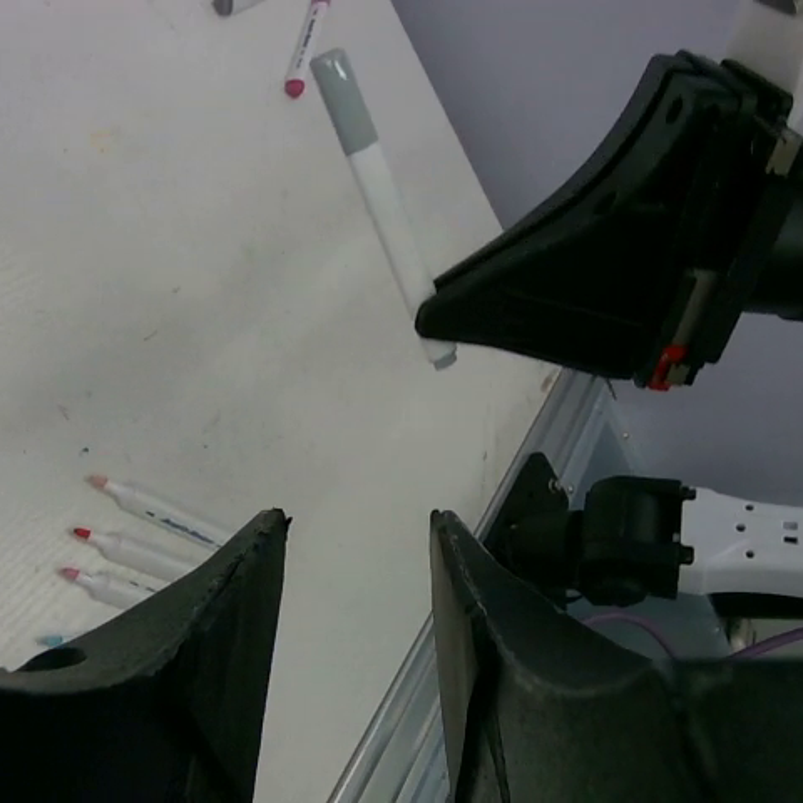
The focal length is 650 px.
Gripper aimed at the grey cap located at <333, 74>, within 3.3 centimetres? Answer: no
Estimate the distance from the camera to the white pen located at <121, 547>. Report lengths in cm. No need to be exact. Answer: 31 centimetres
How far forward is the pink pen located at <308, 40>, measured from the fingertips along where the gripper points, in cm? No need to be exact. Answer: 44 centimetres
